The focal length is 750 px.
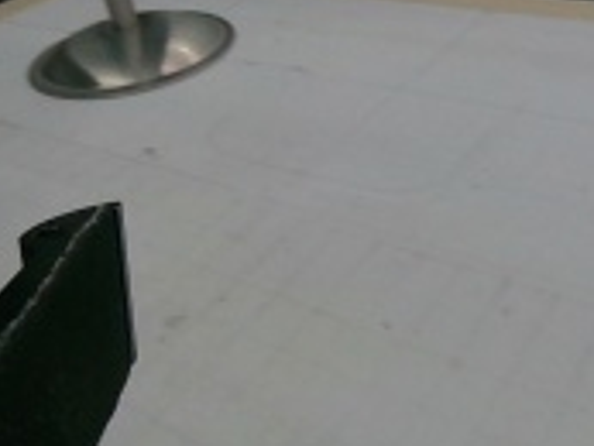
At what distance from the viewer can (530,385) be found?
247mm

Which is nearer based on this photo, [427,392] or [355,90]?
[427,392]

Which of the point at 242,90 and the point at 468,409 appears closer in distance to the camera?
the point at 468,409

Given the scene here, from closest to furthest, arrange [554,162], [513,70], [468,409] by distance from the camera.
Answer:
1. [468,409]
2. [554,162]
3. [513,70]

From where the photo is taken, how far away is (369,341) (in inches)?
10.77

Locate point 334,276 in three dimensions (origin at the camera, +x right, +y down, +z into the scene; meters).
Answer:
(0.016, 0.022, 0.306)

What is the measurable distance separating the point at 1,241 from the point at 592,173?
0.28m

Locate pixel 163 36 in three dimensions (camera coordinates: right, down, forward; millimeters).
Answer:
(-95, -133, 532)

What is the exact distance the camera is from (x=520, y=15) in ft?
1.65

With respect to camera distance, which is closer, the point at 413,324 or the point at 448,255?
the point at 413,324

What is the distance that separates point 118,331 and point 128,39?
461 millimetres

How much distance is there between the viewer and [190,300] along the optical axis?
12.08 inches

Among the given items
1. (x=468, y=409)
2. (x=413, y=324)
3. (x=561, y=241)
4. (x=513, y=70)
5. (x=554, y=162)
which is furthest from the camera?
(x=513, y=70)

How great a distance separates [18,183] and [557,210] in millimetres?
278

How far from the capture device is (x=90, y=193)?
38.7 centimetres

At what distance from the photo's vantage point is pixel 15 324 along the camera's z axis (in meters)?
0.07

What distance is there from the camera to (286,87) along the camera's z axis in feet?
1.51

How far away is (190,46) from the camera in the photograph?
1.707 ft

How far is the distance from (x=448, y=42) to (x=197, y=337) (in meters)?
0.29

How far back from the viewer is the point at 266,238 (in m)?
0.34

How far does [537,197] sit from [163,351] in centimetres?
17.7

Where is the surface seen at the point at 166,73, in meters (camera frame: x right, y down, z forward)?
(-0.086, -0.099, 0.495)

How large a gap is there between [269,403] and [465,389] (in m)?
0.07
